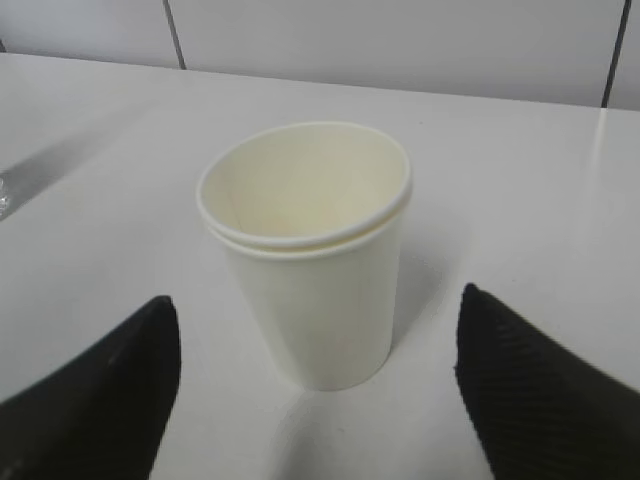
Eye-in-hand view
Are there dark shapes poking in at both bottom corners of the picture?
Yes, there is a dark shape at each of the bottom corners.

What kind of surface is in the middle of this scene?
A smooth, plain, pale grey surface.

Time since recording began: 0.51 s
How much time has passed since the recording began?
0.51 seconds have passed since the recording began.

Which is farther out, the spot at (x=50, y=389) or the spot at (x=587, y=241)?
the spot at (x=587, y=241)

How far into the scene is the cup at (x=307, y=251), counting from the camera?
14 cm

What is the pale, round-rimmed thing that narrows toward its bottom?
It is a plain off-white cup.

